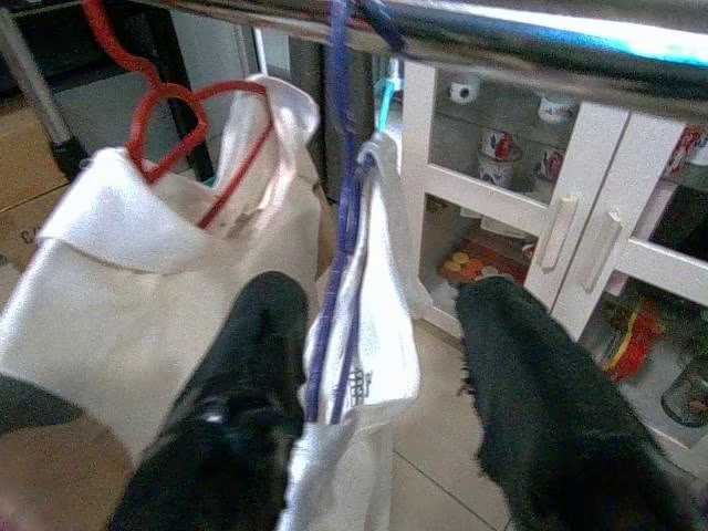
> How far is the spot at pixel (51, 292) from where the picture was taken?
about 20.1 centimetres
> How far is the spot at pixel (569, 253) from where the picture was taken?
about 72.9 centimetres
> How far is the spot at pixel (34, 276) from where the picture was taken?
about 19.6 centimetres
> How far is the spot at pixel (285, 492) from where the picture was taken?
about 7.0 centimetres
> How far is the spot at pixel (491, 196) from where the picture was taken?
about 78.3 centimetres
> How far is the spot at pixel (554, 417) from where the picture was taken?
about 6.2 centimetres
